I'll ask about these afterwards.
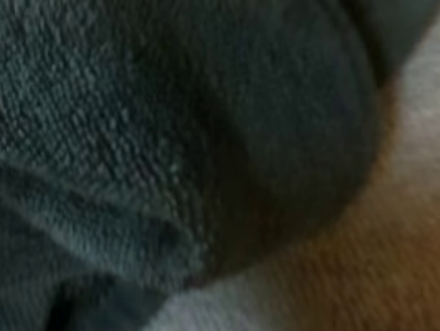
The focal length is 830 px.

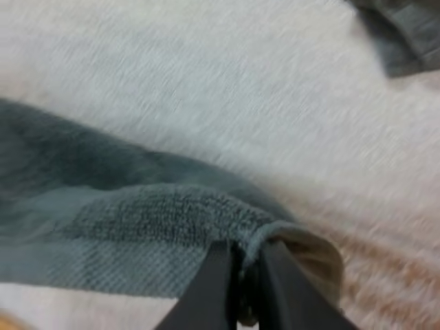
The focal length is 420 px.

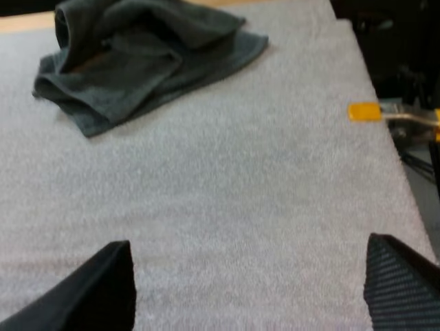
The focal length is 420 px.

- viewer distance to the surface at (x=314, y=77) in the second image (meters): 0.448
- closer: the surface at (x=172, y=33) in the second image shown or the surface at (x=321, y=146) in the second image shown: surface at (x=321, y=146) in the second image shown
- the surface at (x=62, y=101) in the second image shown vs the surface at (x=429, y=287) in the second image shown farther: surface at (x=62, y=101) in the second image shown
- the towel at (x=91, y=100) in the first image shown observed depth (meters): 0.170
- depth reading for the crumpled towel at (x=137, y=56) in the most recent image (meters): 0.539
